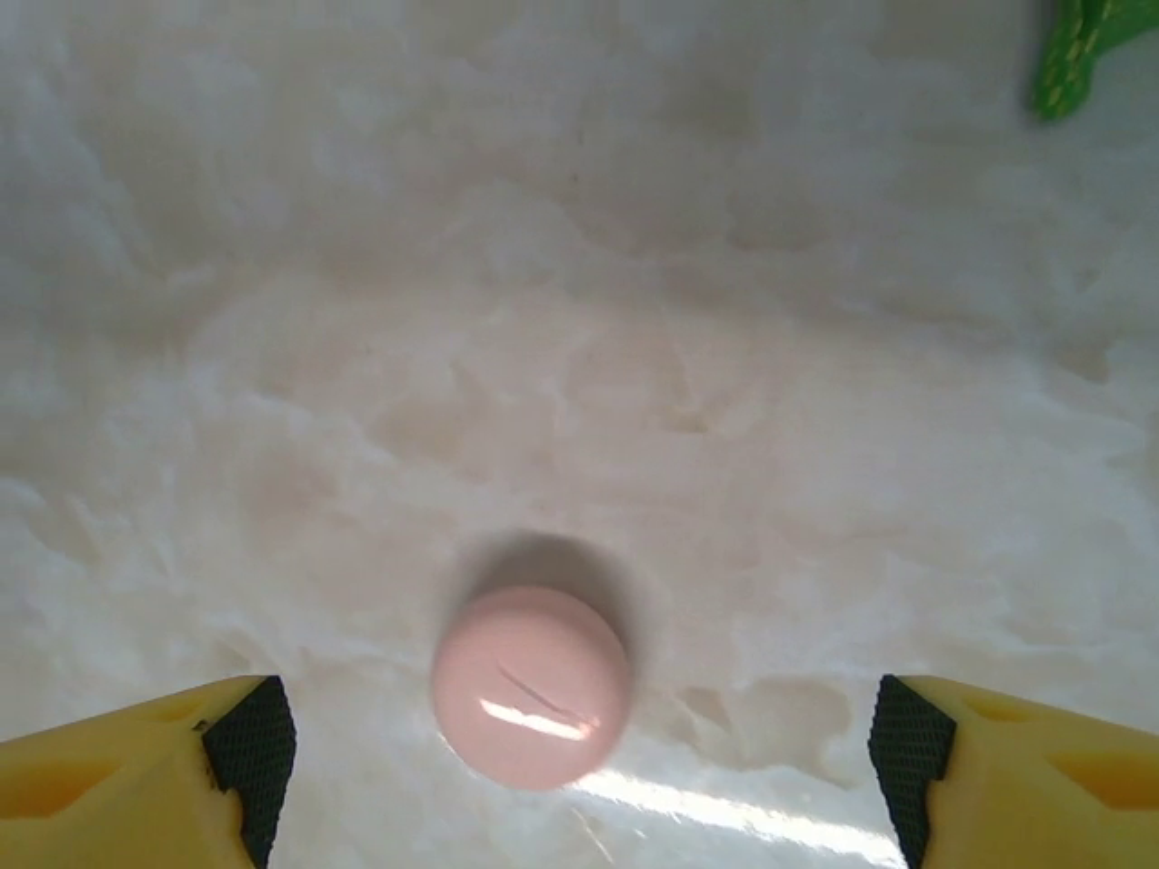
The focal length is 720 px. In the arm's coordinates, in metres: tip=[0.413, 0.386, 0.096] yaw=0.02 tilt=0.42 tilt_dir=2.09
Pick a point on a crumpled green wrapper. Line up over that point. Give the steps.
Crumpled green wrapper: at (1082, 55)
Where the gripper would land: (652, 556)
Offset right in the image ≈ 0.085 m
Offset up in the image ≈ 0.107 m
Image right, in the arm's axes = (cos(yaw), sin(yaw)) = (cos(0.02), sin(0.02)) = (1.000, 0.020)
Image up, in the arm's axes = (-sin(yaw), cos(yaw)) = (-0.020, 1.000)
Move = offset right * image right + offset up * image up = 0.085 * (1.000, 0.020) + 0.107 * (-0.020, 1.000) = (0.083, 0.109) m
Goal = tip + move = (0.413, 0.386) + (0.083, 0.109) = (0.496, 0.495) m
Distance to move = sqrt(0.083^2 + 0.109^2) = 0.137 m
Lined up to begin with (within 0.02 m)? 0.137 >= 0.02, so no
